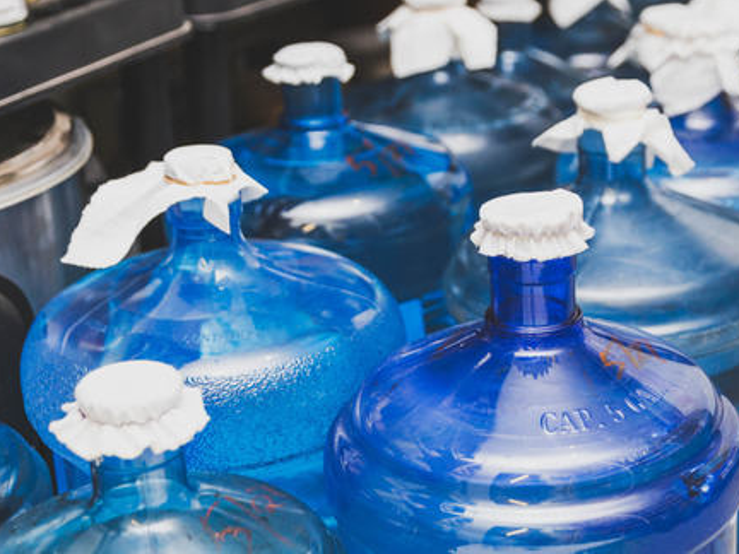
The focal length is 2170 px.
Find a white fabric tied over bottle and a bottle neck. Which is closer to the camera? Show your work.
White fabric tied over bottle: pixel (156, 199), depth ≈ 160.2 cm
Bottle neck: pixel (141, 479), depth ≈ 140.9 cm
Depths: 140.9 < 160.2
Closer: bottle neck
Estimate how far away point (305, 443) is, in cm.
164.7
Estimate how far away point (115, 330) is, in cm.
162.7
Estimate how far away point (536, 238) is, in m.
1.48
